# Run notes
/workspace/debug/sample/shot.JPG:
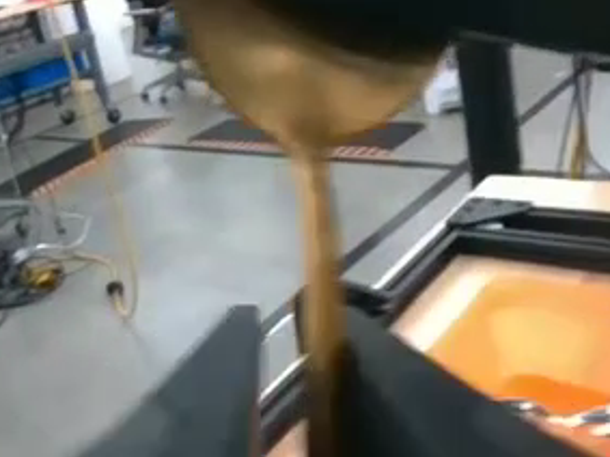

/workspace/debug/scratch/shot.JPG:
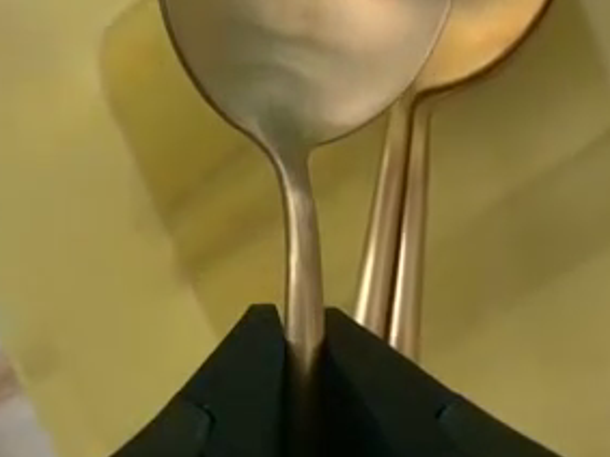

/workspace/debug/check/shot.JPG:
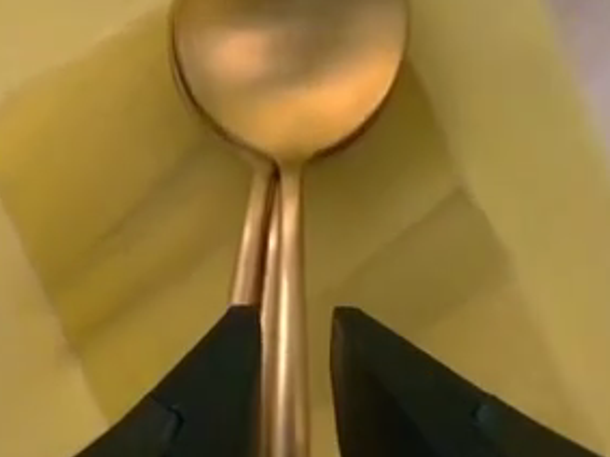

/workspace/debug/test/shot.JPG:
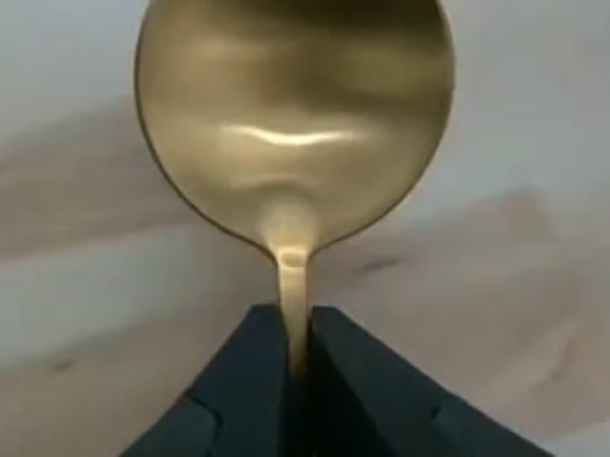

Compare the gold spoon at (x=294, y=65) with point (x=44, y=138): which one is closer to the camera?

gold spoon at (x=294, y=65)

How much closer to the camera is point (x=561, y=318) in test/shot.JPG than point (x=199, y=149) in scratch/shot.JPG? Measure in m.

0.04

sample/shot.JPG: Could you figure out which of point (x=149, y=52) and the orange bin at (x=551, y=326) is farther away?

point (x=149, y=52)

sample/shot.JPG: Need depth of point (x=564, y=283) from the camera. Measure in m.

0.46

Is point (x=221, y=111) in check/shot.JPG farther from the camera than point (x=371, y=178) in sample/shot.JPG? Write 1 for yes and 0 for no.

0

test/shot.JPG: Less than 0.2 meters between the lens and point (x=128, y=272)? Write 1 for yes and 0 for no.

1

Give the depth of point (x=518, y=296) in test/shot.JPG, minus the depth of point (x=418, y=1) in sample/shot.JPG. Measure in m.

0.03

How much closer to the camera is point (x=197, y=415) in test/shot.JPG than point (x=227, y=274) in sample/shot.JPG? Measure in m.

2.56

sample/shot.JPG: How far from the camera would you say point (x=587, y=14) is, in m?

0.10

